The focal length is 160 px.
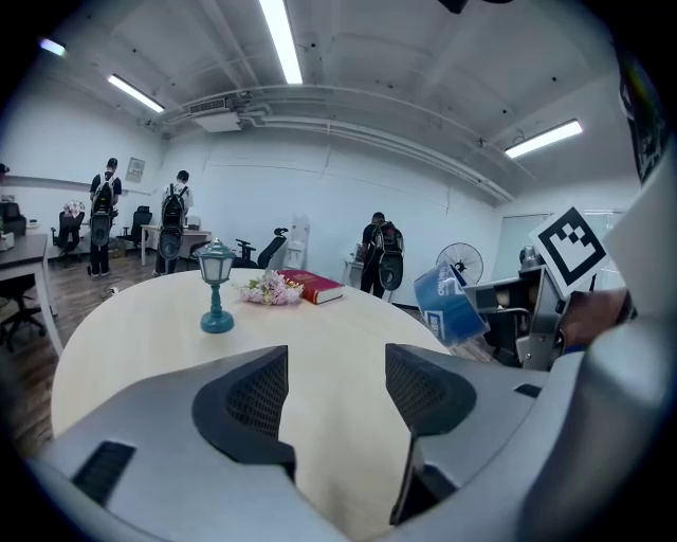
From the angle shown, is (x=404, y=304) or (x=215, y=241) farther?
(x=404, y=304)

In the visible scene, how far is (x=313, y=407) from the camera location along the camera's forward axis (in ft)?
0.62

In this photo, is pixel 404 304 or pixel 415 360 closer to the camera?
pixel 415 360

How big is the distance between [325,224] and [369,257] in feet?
4.17

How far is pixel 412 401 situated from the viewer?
0.204ft

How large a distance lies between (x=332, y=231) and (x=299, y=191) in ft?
3.19

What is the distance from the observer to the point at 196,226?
2641mm

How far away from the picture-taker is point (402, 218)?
2821 mm

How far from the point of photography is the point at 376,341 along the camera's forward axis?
1.299 ft

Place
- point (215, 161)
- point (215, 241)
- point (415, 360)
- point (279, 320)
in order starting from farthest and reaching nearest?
point (215, 161)
point (279, 320)
point (215, 241)
point (415, 360)

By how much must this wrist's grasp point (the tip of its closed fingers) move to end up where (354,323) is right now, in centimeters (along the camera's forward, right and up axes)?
(36.4, 4.4, -10.8)

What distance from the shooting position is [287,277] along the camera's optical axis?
640 mm

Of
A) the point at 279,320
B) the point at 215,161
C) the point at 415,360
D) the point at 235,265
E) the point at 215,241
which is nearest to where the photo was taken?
the point at 415,360

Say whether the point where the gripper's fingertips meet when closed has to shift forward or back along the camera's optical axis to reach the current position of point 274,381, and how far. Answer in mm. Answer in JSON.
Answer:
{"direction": "back", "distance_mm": 38}

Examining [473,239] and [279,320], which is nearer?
[279,320]

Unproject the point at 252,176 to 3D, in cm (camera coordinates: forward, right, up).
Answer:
(264.7, -166.9, 184.6)

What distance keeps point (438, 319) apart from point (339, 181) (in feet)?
10.12

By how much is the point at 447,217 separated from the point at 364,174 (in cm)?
190.0

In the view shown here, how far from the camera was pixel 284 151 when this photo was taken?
8.525 feet

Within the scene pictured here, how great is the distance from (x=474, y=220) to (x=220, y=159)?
5651mm

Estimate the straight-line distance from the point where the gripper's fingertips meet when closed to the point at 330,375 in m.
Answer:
0.20

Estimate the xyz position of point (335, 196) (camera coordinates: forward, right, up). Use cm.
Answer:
(275.1, -3.6, 135.0)

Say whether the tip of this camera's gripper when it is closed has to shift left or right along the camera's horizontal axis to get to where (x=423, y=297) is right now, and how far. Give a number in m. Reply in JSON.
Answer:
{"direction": "right", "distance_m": 0.078}

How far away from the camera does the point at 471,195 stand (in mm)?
2740

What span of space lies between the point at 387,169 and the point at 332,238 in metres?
1.72

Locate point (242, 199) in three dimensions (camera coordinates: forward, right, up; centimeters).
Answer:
(270.4, -185.0, 138.6)

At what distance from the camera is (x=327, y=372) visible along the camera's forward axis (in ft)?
0.88
